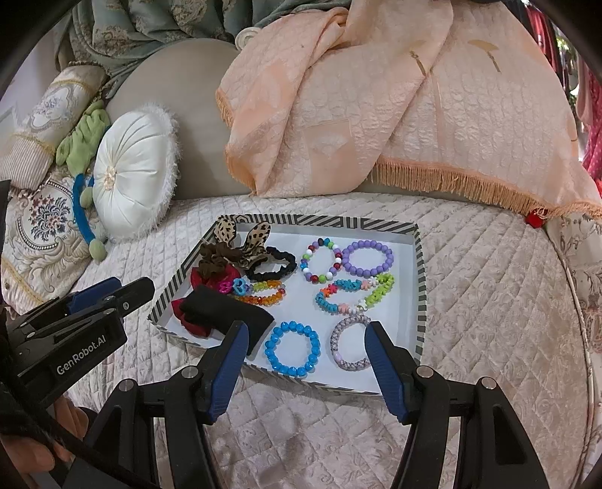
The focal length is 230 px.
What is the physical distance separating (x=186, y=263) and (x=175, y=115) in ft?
1.397

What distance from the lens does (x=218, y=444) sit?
175 millimetres

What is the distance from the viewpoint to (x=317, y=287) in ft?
0.959

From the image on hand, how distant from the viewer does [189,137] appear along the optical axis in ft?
1.563

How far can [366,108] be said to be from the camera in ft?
0.998

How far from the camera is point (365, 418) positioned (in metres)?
0.177

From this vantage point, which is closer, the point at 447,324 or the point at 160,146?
the point at 447,324

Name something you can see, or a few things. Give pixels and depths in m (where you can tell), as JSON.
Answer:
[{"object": "blue bead bracelet", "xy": [292, 350]}, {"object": "quilted cover", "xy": [489, 271], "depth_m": 0.251}, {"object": "orange bead bracelet", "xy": [263, 293]}, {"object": "flower bead bracelet", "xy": [354, 295]}, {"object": "striped tray", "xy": [420, 271], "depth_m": 0.246}, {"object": "white round cushion", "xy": [132, 184], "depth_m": 0.423}]

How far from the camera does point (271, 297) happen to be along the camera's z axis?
0.935 ft

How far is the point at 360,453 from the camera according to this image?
0.504 feet

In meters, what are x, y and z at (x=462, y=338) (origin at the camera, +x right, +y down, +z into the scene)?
(0.177, 0.079, 0.205)

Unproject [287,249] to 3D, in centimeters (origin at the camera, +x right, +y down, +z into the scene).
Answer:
(-2.3, -2.8, 34.9)

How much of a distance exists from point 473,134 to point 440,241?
0.678ft

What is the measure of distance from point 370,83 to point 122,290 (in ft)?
1.404

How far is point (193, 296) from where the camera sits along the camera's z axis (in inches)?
10.27

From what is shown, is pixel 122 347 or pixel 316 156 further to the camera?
pixel 316 156

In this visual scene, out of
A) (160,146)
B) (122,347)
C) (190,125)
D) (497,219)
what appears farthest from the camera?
(190,125)

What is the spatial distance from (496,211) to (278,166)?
45.7 centimetres
